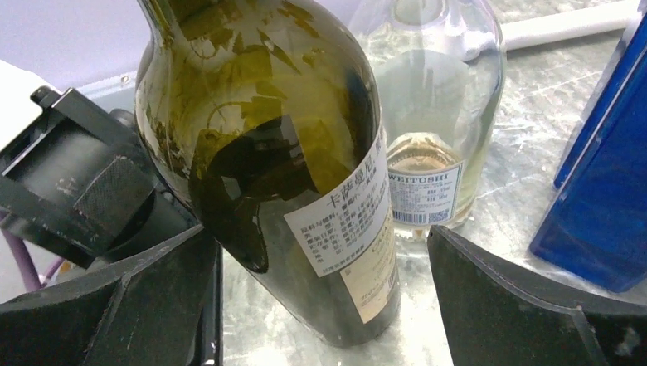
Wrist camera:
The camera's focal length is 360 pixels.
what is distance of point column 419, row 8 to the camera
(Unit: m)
about 0.165m
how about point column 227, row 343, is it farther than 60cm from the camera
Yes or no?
no
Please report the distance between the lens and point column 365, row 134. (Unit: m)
about 0.104m
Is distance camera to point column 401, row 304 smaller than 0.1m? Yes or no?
no
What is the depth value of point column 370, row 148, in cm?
about 10.9cm
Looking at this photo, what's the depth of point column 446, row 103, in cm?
about 17.2cm
